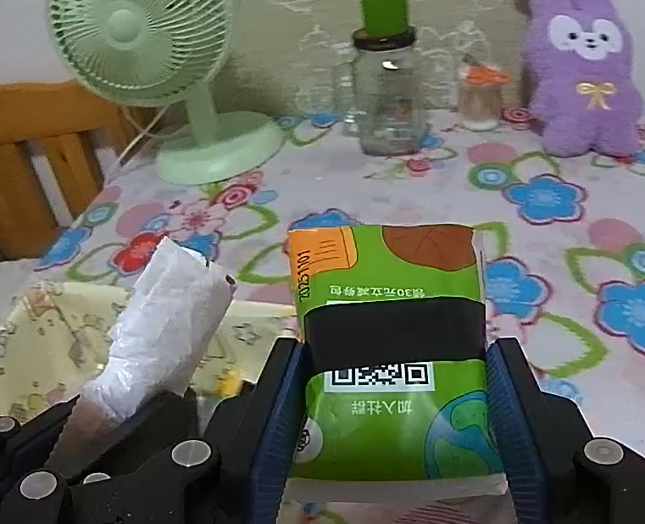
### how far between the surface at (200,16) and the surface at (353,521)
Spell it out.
Seventeen inches

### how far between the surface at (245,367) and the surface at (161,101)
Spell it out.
Fourteen inches

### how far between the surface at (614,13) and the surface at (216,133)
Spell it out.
Twenty-one inches

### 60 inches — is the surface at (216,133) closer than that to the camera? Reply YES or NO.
YES

